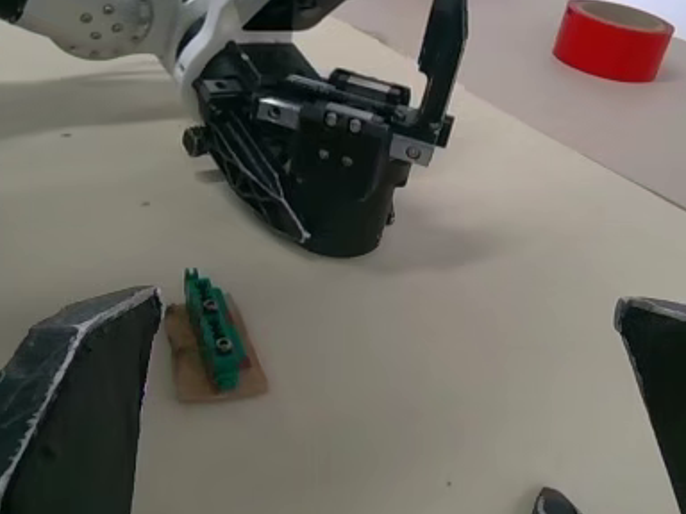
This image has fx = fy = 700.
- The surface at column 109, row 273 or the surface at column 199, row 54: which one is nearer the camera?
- The nearer one is the surface at column 109, row 273.
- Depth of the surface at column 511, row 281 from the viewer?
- The camera is 31.3 cm from the surface at column 511, row 281.
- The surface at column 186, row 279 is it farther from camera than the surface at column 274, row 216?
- No
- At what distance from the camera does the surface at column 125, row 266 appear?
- About 27.9 cm from the camera.
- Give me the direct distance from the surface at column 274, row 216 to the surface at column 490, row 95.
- Estimated: 26.3 cm.
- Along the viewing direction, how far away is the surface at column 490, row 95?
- 50.9 cm from the camera.
